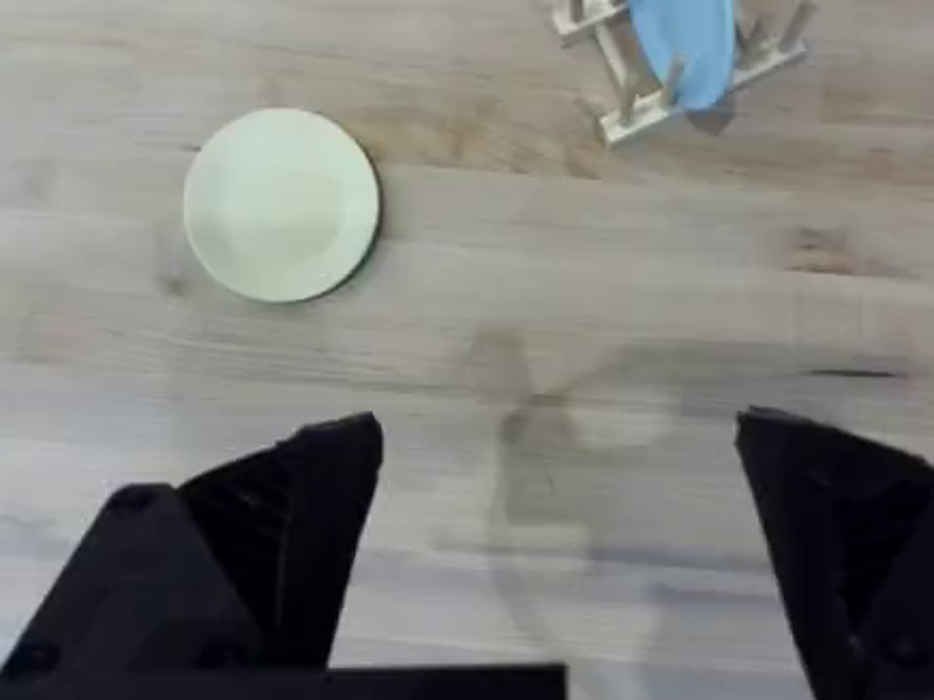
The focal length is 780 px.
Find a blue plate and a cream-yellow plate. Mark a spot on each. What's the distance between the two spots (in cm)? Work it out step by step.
Blue plate: at (695, 31), depth ~ 39.8 cm
Cream-yellow plate: at (279, 195), depth ~ 46.4 cm
Gap across the image ~ 24.4 cm
Depth gap = 46.4 - 39.8 = 6.6 cm
Total distance = sqrt(gap across the image**2 + depth gap**2) = sqrt(24.4**2 + 6.6**2) = 25.3 cm
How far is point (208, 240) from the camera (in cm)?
46.5
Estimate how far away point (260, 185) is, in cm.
46.5
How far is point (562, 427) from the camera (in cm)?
46.2
